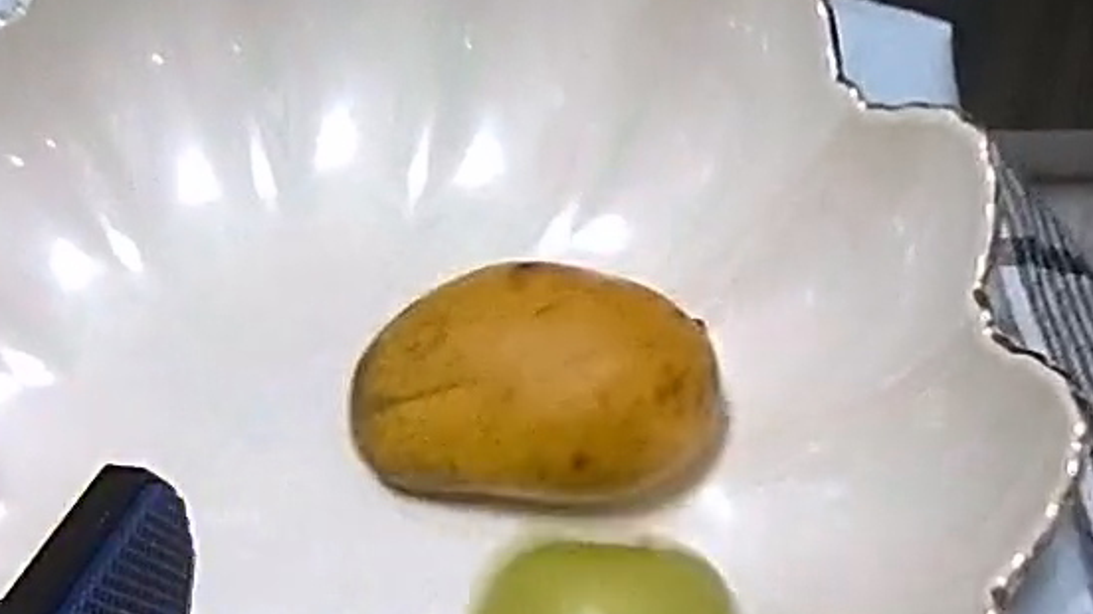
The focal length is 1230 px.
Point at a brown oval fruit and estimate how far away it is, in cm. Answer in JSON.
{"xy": [533, 379], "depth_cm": 23.7}
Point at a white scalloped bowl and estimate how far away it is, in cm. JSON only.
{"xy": [127, 218], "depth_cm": 29.3}
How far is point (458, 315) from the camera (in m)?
0.246
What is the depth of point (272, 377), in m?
0.275
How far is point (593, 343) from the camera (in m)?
0.239
